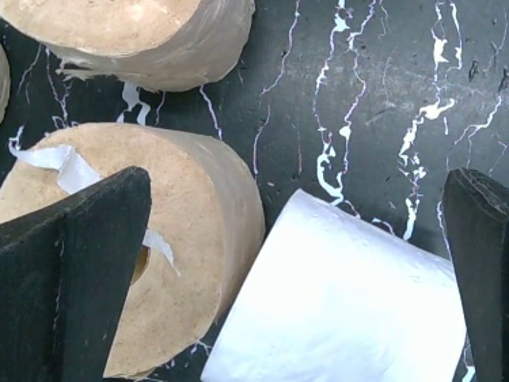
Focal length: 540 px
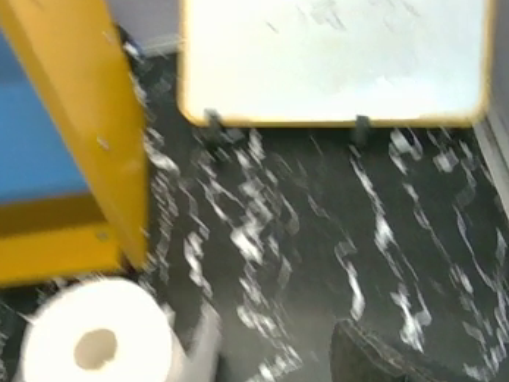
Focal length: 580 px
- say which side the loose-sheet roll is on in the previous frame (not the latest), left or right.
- right
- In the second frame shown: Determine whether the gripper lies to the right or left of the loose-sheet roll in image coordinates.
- right
